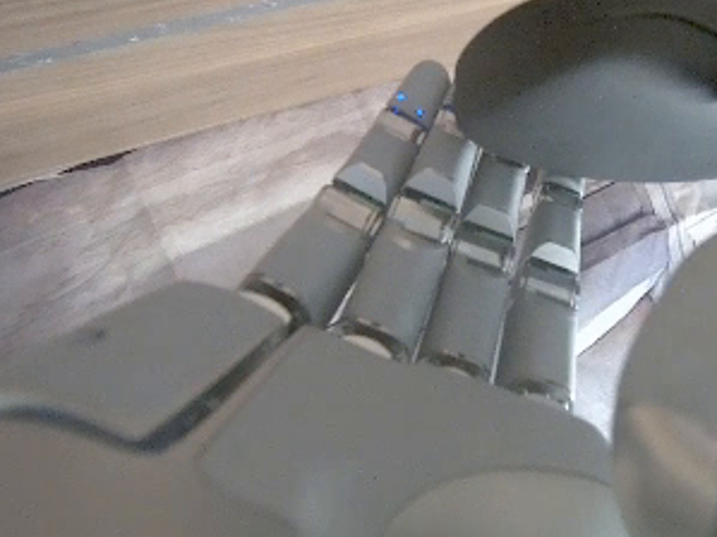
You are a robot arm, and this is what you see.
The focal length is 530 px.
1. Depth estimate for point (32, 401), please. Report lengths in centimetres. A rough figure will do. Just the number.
7
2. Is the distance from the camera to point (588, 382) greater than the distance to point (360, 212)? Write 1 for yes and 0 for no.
1
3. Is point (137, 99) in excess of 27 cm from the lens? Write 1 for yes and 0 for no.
1
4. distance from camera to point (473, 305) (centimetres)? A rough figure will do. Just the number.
12
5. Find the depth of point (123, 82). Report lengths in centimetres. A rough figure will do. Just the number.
41
